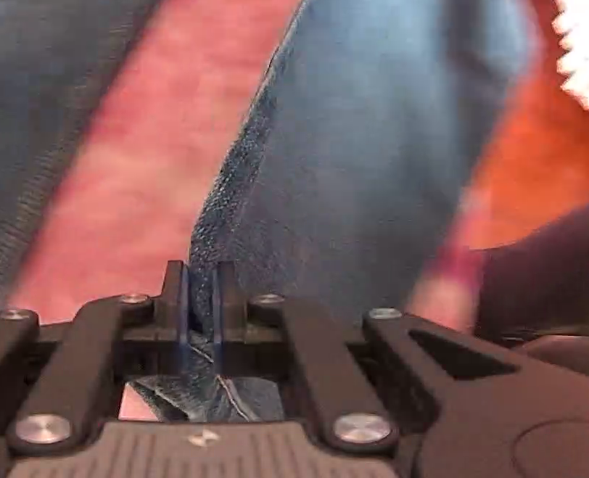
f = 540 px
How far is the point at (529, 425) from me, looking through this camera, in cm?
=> 6.8 cm
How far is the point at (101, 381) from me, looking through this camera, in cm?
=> 7.6 cm
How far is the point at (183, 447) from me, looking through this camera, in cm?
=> 6.5 cm
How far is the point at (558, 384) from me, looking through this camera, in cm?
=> 7.5 cm
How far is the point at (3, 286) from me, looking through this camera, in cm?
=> 24.8 cm
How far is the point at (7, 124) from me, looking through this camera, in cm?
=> 26.7 cm
